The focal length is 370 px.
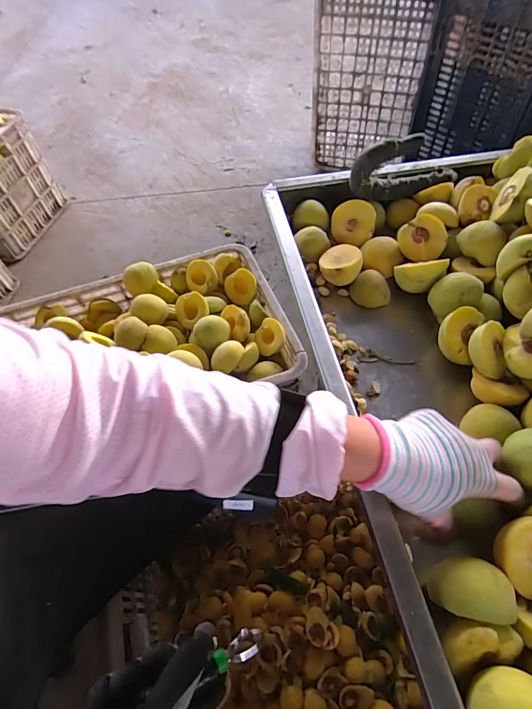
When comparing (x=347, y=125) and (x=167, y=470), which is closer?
(x=167, y=470)

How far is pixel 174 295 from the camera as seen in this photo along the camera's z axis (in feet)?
2.457

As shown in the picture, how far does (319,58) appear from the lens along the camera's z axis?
123.2 centimetres

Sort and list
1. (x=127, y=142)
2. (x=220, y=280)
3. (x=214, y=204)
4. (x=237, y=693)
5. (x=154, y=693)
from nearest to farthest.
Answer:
(x=154, y=693), (x=237, y=693), (x=220, y=280), (x=214, y=204), (x=127, y=142)

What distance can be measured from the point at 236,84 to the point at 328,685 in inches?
93.20

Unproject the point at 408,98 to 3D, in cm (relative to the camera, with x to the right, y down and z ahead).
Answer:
(45.0, -77.0, 120.2)

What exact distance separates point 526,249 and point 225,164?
1367 mm

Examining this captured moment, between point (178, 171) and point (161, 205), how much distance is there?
233 millimetres

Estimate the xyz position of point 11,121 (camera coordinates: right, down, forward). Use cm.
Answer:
(-71.5, -64.6, 122.3)

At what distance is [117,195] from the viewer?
1472 mm

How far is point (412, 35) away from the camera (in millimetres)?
1115

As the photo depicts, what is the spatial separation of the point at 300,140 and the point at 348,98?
1.095ft

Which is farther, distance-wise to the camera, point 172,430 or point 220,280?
point 220,280

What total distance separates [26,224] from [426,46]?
129.8 cm

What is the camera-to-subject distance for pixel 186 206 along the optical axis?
4.606 feet

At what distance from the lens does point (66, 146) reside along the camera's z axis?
5.461 feet

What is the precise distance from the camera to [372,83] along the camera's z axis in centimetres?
123.1

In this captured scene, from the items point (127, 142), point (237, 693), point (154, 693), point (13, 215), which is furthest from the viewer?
point (127, 142)

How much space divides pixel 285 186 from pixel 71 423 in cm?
49.6

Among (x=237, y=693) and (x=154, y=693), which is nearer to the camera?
(x=154, y=693)

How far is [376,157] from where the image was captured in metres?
0.540

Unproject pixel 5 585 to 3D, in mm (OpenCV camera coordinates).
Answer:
(-217, 197, 308)

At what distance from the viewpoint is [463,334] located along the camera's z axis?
16.38 inches
